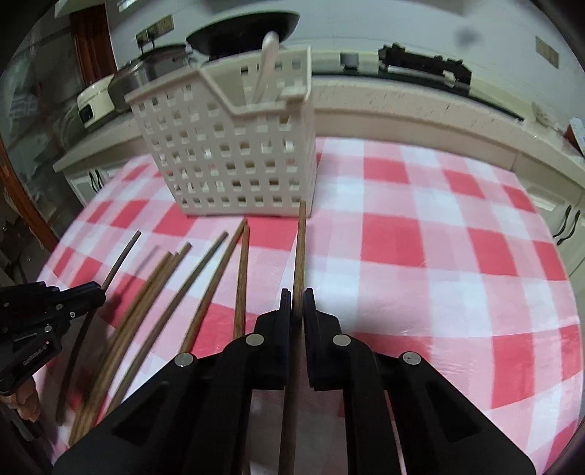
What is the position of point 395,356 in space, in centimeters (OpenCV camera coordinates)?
(6.4, 7.2, 11.9)

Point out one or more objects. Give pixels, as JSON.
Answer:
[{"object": "white spoon", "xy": [265, 70]}]

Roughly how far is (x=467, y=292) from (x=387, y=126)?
251 mm

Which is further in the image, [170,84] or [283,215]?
[283,215]

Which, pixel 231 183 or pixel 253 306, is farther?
pixel 231 183

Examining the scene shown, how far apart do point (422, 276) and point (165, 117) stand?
0.239 meters

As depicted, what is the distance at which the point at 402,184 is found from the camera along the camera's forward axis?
0.760 ft

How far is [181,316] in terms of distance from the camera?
6.05 inches

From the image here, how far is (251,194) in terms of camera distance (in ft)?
0.635

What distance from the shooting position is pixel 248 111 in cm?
13.1

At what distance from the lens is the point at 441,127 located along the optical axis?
0.801ft

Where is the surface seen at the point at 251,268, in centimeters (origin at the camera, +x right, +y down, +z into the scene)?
(-3.4, 2.1, 17.9)

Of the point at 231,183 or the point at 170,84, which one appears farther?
the point at 231,183

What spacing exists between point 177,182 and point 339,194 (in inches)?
6.48

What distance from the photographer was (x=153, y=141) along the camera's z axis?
0.519 feet

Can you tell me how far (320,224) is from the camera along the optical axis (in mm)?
203

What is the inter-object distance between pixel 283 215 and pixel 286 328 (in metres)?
0.134

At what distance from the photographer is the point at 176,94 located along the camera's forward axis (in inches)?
4.85
